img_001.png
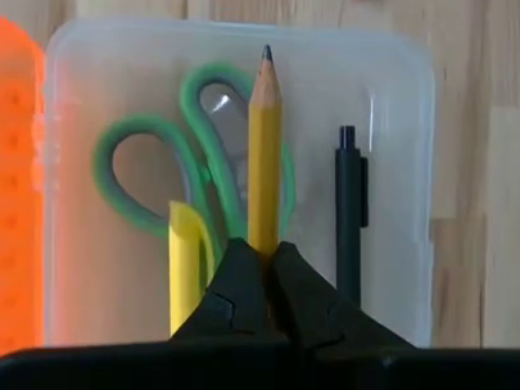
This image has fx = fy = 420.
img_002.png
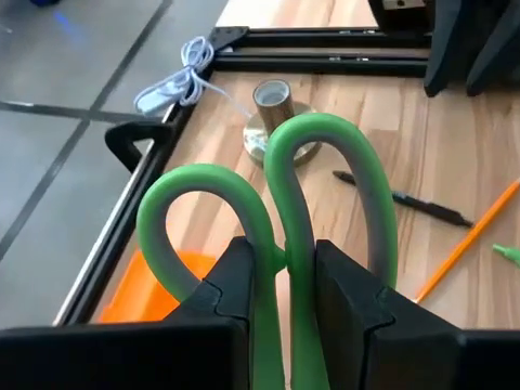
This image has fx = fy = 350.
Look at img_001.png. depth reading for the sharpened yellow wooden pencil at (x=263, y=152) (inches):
3.7
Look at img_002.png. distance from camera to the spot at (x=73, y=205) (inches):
67.8
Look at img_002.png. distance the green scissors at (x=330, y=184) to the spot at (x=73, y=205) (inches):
65.4
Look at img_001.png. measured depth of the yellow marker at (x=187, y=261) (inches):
6.0
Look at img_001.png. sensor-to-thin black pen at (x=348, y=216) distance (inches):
6.7
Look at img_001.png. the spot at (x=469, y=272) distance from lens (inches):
7.4
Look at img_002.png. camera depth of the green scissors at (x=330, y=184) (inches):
15.5
